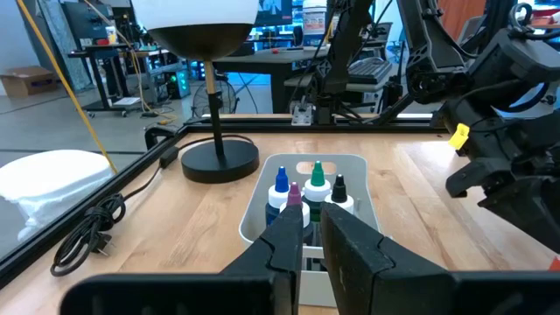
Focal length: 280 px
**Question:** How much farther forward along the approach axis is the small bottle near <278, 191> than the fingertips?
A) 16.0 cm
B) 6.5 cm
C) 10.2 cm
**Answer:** A

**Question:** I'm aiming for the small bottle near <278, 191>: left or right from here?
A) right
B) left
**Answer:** B

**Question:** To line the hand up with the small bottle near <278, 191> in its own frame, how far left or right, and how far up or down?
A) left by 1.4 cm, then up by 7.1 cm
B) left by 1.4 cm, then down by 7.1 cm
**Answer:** B

